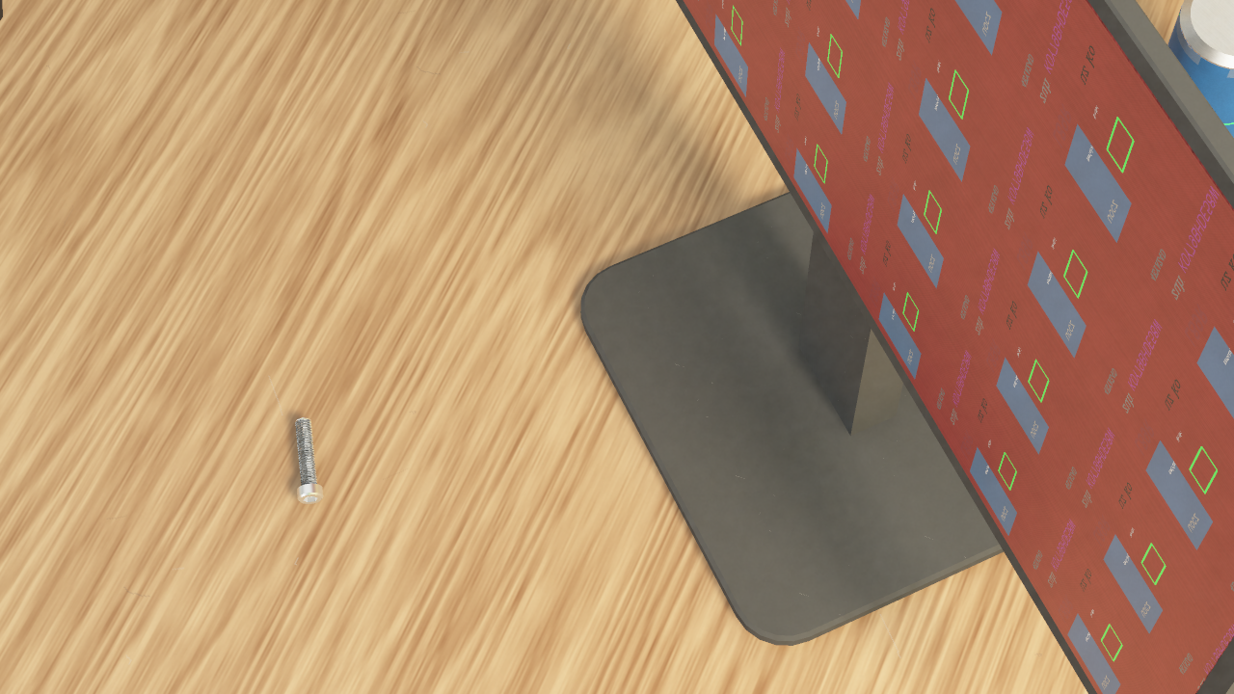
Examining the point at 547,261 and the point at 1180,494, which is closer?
the point at 1180,494

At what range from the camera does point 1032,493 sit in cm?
85.8

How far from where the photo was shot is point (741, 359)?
1.119 m

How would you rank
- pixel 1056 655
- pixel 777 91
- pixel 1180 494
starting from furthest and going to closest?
pixel 1056 655 > pixel 777 91 > pixel 1180 494

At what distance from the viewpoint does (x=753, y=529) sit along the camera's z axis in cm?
107.7

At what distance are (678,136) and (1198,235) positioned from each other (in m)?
0.569

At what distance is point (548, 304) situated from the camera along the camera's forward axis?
114.6cm

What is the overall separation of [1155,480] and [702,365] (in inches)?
15.72

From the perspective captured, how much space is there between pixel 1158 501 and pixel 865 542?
13.13 inches

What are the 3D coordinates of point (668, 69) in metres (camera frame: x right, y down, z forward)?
(0.028, -0.149, 1.211)

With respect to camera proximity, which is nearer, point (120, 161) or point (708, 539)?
point (708, 539)

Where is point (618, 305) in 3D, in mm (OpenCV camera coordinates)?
(1, -21, 1134)

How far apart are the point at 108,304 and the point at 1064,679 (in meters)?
0.508

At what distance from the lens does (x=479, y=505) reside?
1.095m

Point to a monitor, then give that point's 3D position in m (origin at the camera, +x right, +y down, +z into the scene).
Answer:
[996,306], at (0.137, -0.015, 0.816)

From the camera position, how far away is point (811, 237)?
3.776 ft

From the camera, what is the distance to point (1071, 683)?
41.35 inches

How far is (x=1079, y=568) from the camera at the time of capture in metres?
0.844
